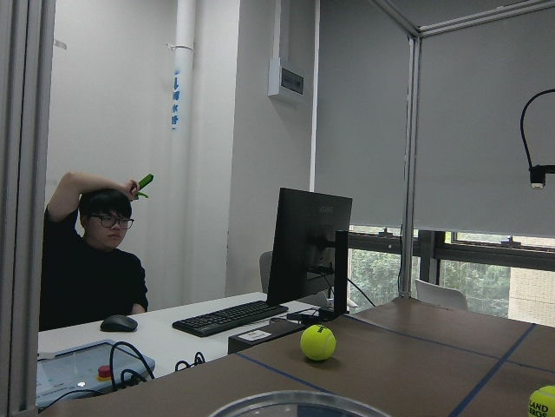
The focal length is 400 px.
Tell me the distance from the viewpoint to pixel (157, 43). 269.7 centimetres
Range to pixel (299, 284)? 118.4 centimetres
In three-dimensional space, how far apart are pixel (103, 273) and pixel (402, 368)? 111.9 centimetres
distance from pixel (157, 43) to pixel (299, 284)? 219.9 centimetres
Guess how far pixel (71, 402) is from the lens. 57.1 centimetres
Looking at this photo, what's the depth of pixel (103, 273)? 146.4 centimetres
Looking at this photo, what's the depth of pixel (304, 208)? 116.6 centimetres
